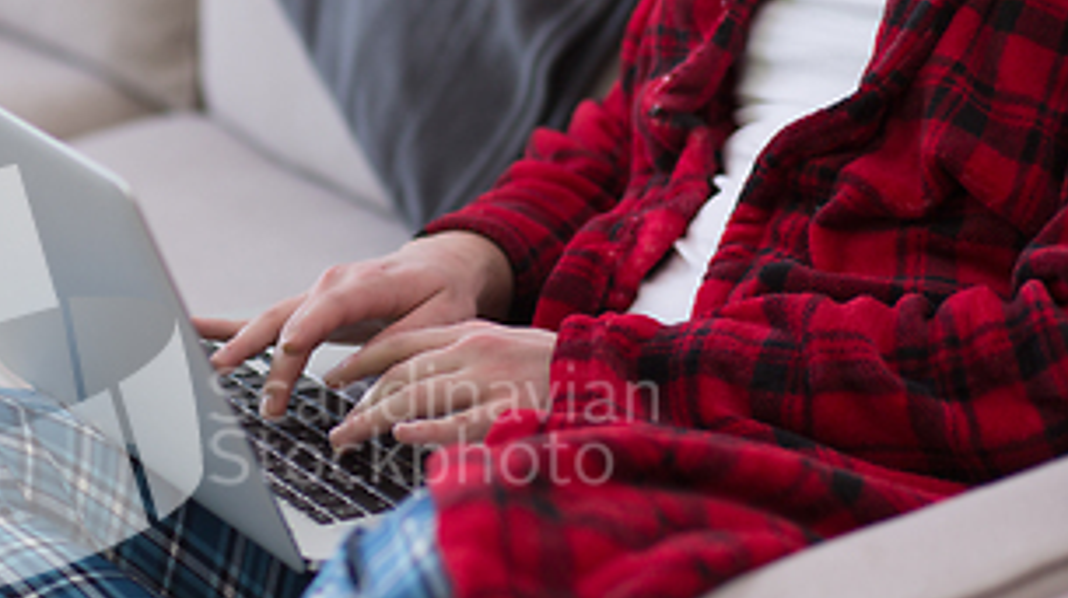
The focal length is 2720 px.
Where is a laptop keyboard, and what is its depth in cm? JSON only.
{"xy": [313, 449], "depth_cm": 173.9}
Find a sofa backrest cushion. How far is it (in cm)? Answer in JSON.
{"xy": [267, 64], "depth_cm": 256.2}
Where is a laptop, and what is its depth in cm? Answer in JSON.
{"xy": [113, 316], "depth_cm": 153.3}
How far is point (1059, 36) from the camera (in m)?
1.658
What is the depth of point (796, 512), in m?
1.453
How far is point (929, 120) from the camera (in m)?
1.697
